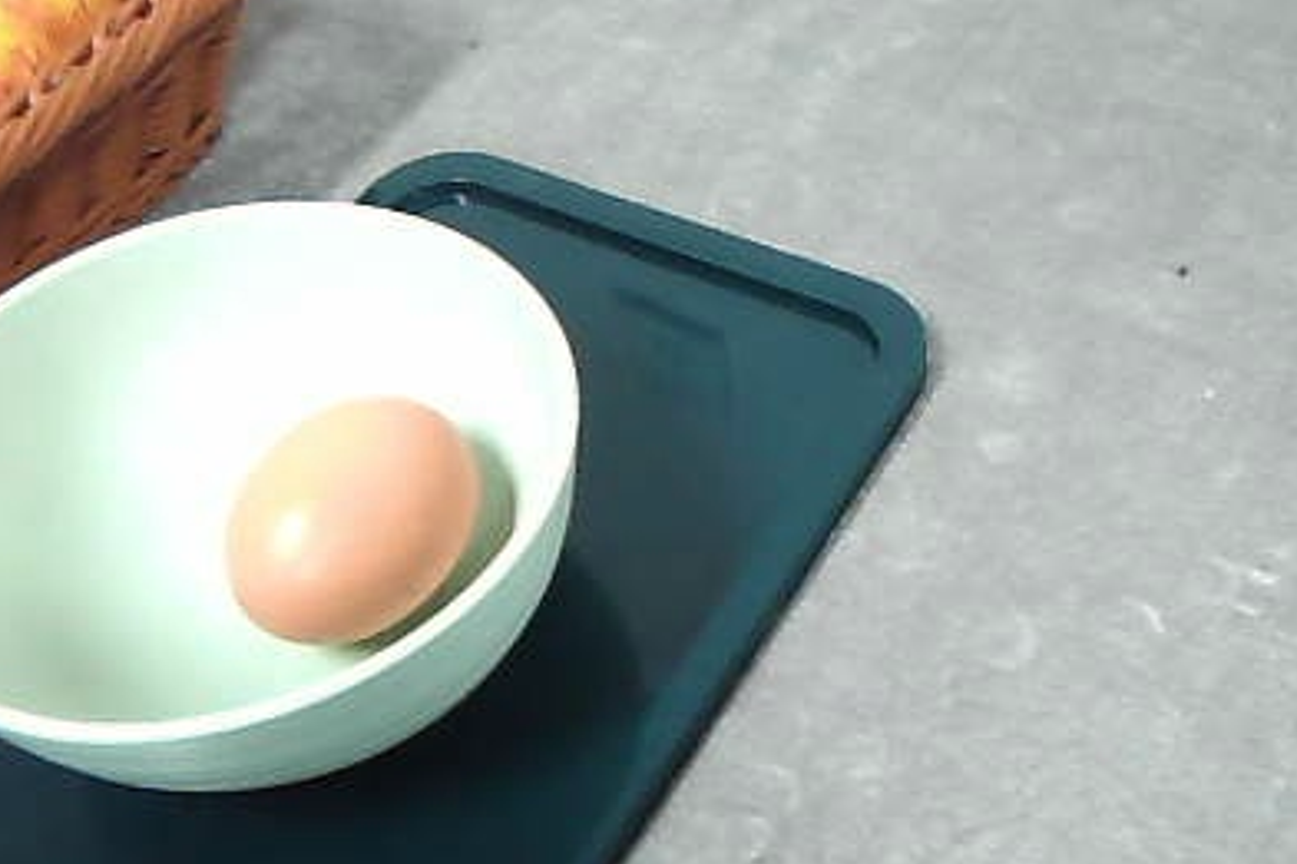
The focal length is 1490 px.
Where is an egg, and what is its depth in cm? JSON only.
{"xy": [355, 511], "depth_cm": 28.1}
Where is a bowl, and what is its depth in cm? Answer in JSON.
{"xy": [44, 478], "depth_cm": 30.5}
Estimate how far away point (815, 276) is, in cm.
37.7
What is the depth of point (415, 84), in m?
0.44
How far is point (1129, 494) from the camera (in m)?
0.35
